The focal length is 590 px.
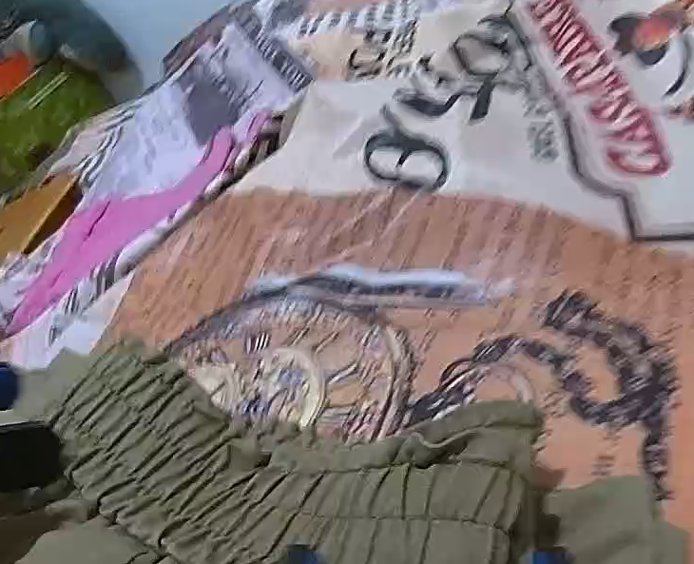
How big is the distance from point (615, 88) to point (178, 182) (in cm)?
38.3

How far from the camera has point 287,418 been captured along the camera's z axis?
218 millimetres

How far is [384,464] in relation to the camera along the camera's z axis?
13.8cm

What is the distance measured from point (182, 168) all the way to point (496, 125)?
0.368 meters

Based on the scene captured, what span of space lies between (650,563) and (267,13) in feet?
2.195

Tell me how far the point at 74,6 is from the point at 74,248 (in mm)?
1313

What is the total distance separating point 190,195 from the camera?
1.288ft

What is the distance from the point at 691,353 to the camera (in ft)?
0.607

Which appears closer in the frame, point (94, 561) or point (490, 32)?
point (94, 561)

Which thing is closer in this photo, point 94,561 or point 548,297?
point 94,561

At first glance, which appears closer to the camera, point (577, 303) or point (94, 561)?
point (94, 561)

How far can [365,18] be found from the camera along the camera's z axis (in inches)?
21.94

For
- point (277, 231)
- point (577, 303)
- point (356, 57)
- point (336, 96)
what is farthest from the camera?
point (356, 57)

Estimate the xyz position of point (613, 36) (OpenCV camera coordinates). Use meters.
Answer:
(0.177, -0.185, 0.363)

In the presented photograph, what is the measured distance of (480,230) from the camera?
0.861 feet

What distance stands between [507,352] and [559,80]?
0.264 metres

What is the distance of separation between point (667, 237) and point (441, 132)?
0.130 metres

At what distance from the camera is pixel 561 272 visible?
236mm

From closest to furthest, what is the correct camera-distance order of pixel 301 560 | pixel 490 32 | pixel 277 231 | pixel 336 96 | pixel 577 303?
pixel 301 560, pixel 577 303, pixel 277 231, pixel 336 96, pixel 490 32

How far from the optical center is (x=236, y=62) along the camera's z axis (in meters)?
0.630

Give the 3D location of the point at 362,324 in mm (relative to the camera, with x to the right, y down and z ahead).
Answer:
(7, 18, 249)

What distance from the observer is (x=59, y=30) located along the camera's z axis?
144.7cm

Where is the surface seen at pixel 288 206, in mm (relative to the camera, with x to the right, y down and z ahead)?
(-33, -42, 325)
